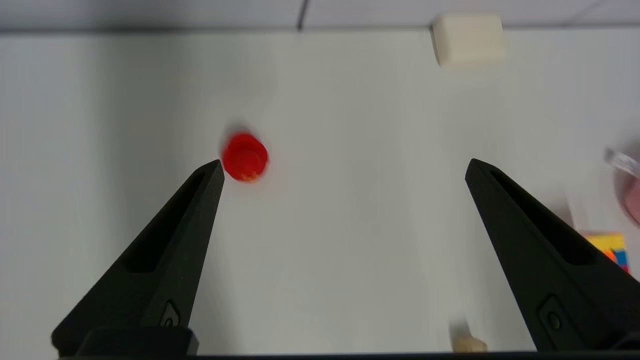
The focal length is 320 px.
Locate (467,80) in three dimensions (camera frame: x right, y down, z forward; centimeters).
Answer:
(19.1, -13.9, 42.9)

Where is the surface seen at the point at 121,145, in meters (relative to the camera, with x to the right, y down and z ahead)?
(-0.207, -0.040, 0.325)

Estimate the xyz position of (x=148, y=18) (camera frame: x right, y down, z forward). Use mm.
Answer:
(-183, -172, 331)

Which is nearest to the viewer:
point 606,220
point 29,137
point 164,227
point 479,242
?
point 164,227

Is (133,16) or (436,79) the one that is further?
(436,79)

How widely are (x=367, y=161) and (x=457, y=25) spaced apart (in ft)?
0.698

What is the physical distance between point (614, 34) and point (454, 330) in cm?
52.2

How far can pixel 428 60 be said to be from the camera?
42.0 cm

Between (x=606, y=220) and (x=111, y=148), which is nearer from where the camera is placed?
(x=111, y=148)

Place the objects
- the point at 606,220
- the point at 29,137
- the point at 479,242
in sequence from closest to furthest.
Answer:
the point at 29,137, the point at 479,242, the point at 606,220

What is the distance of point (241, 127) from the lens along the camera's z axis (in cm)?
35.4

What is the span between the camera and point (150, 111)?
33.6 cm

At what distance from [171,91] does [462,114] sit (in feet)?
1.156

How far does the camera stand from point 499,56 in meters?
0.416

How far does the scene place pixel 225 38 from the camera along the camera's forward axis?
365mm

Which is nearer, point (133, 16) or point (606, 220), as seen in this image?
point (133, 16)

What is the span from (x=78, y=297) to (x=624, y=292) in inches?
15.03

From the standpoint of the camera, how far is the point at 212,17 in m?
0.344

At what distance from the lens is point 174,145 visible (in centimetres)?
33.6

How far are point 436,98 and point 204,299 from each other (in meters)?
0.361

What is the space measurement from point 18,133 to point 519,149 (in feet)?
1.868

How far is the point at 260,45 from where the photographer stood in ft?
1.222

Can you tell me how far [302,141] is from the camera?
36.7 centimetres
